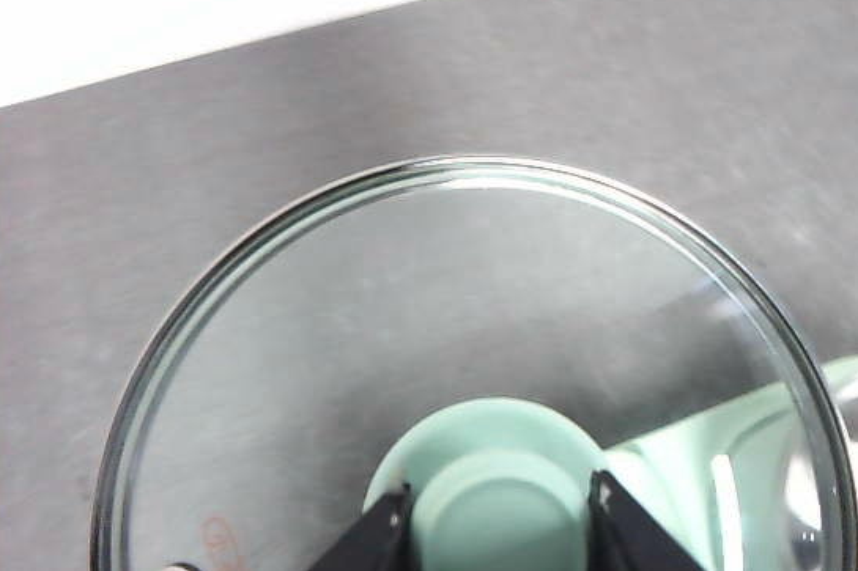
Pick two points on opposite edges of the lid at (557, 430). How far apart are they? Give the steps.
Physical span ~ 15.6 cm
Opposite edges: (112, 430), (841, 430)
Span in pixels = 841 - 112 = 729 px
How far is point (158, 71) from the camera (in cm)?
51.9
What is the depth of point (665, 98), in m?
0.546
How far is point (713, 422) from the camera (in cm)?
40.6
